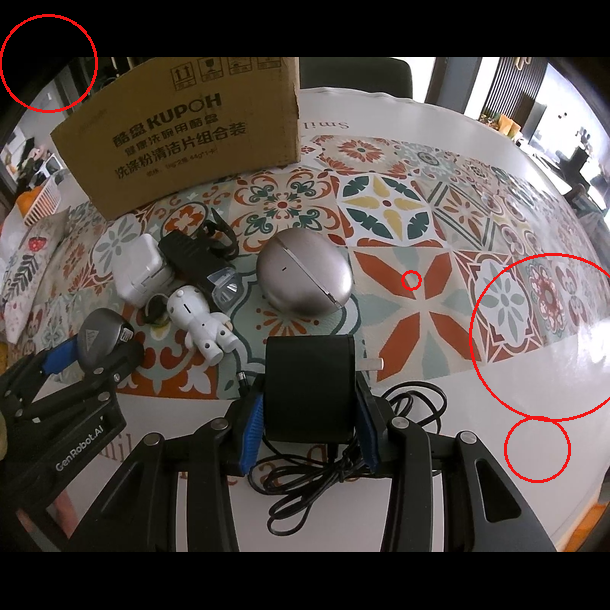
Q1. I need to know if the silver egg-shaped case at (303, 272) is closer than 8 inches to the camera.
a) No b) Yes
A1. b

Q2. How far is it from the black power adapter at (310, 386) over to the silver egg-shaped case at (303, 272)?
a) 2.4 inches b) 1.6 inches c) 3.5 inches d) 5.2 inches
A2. a

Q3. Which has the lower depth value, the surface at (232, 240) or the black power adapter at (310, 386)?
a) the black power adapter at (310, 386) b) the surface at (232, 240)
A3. a

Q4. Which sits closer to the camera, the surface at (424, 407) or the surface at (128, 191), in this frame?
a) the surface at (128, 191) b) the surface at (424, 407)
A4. b

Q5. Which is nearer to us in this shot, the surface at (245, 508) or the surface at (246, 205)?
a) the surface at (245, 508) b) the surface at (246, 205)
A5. a

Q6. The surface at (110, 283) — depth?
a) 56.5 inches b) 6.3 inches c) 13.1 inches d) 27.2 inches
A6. b

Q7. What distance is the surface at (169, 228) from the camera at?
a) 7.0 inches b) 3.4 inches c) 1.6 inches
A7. a

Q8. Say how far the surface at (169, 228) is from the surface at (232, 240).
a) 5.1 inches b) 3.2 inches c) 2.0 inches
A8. b

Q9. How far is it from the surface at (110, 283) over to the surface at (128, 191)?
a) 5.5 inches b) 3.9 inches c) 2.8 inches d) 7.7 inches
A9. b

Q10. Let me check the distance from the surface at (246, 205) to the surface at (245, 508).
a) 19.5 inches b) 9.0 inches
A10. b

